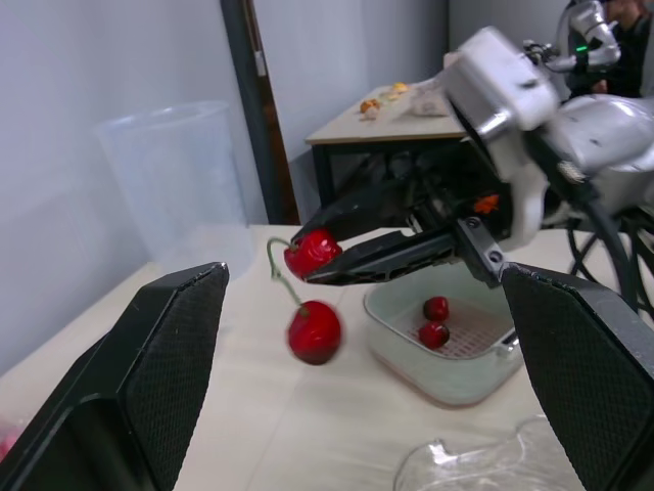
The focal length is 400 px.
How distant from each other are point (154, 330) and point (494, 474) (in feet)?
1.069

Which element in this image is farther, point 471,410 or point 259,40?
point 259,40

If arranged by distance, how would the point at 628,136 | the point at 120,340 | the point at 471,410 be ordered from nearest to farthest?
1. the point at 120,340
2. the point at 628,136
3. the point at 471,410

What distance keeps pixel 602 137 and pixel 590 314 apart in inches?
7.54

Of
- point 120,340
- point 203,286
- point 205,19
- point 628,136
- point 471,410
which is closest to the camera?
point 120,340

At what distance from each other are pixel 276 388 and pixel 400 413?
134 mm

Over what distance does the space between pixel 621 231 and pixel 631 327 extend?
233mm

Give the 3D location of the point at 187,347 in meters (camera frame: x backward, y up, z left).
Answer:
(-0.075, -0.019, 0.026)

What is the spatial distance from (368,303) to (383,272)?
0.244m

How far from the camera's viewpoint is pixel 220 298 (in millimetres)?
95

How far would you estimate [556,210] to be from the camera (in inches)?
8.38

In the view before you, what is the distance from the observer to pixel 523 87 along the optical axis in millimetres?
153

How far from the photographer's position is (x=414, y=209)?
0.214 m

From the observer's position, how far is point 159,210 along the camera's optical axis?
0.590 m

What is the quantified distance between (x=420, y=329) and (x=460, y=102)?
0.318 m

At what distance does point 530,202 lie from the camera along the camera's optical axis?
19.8cm

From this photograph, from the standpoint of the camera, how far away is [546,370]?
0.266 feet

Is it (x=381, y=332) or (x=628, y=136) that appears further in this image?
(x=381, y=332)

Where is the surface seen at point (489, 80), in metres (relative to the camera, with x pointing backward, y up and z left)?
(-0.153, 0.063, -0.062)

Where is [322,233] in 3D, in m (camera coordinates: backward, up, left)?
(-0.201, 0.006, 0.003)

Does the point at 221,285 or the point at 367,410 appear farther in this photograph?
the point at 367,410

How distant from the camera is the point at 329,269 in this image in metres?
0.191

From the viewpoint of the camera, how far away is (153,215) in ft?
1.948
